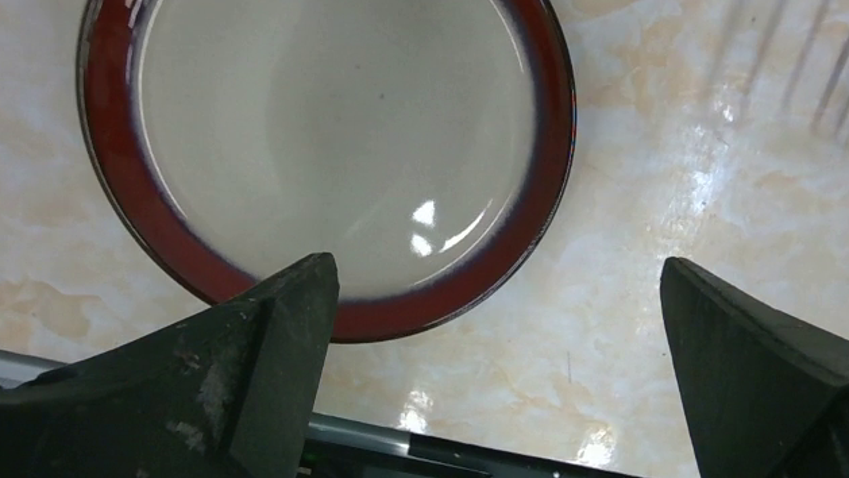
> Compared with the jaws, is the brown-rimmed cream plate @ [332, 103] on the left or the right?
Left
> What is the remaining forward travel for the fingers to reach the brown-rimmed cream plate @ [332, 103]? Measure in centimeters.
About 11.7 cm
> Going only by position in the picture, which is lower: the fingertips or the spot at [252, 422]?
The spot at [252, 422]
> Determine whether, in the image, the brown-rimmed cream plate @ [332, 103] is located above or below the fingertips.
Above
